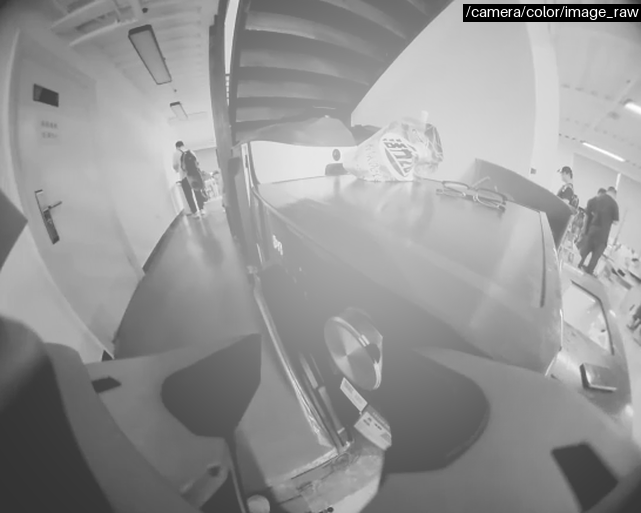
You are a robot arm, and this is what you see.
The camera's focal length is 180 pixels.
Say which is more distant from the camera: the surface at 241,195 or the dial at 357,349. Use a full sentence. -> Of the two, the surface at 241,195 and the dial at 357,349, the farther is the surface at 241,195.
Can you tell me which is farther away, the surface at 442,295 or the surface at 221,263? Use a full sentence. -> In this photo, of the surface at 442,295 and the surface at 221,263, the more distant one is the surface at 221,263.
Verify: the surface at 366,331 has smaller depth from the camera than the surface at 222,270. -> yes
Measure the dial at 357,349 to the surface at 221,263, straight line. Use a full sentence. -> Taking depth into account, the dial at 357,349 and the surface at 221,263 are 195.0cm apart.
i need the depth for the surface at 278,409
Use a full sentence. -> In this image, the depth of the surface at 278,409 is roughly 65.8cm.
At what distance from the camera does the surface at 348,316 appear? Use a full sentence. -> In this image, the depth of the surface at 348,316 is roughly 12.9cm.
